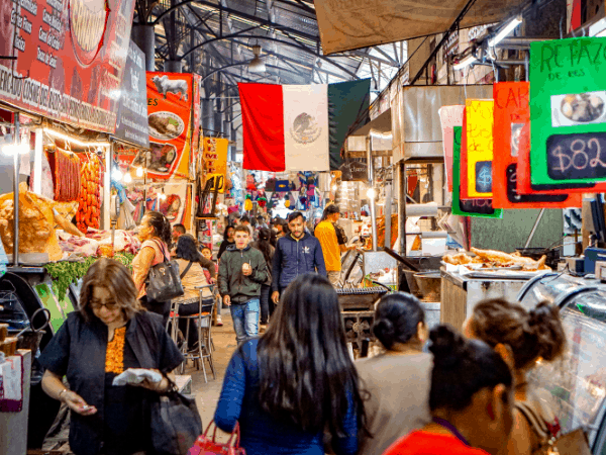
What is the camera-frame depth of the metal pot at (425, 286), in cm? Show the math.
Edge pixels: (427, 271), (427, 302)
Physical span across the view ≈ 33.1 cm
Apparent span = 302 − 271 = 31 px
Focal length ≈ 580 px
Distance from the camera = focal length × physical span ÷ apparent span = 580 × 33.1 ÷ 31 = 619.3 cm
